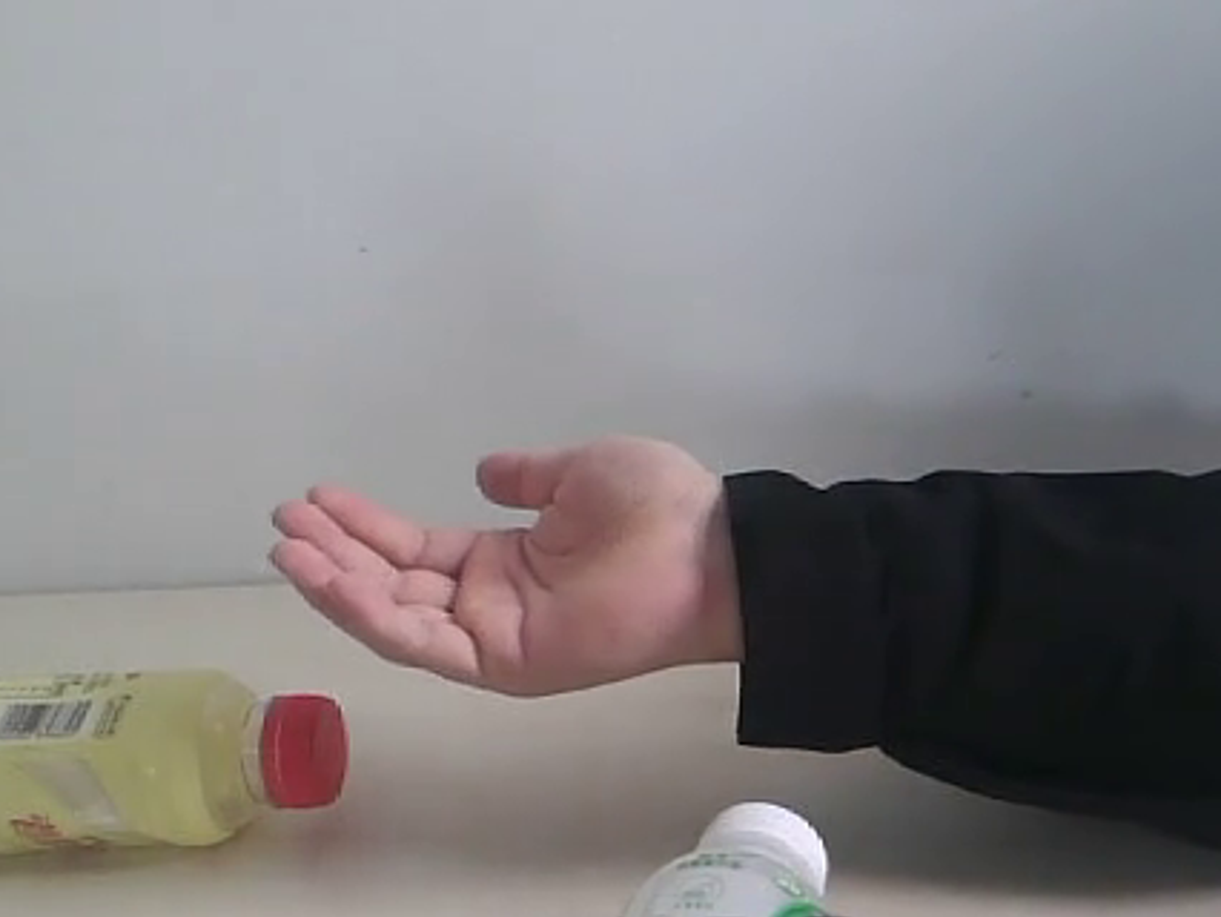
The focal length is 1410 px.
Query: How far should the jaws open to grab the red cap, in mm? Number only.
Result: 31
